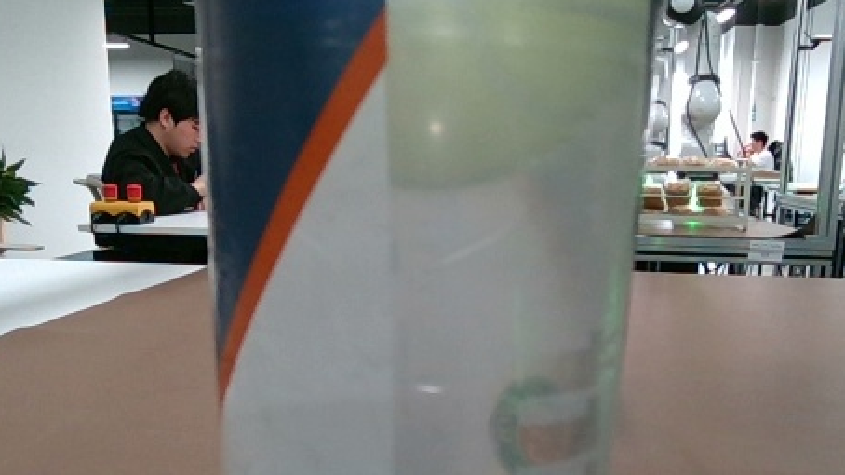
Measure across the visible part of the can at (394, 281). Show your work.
Actual span ≈ 5.5 cm
Endpoints: (214, 281), (630, 281)
Apparent span = 630 - 214 = 416 px
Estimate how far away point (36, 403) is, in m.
0.53
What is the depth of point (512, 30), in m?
0.08
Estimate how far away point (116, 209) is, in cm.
191.0
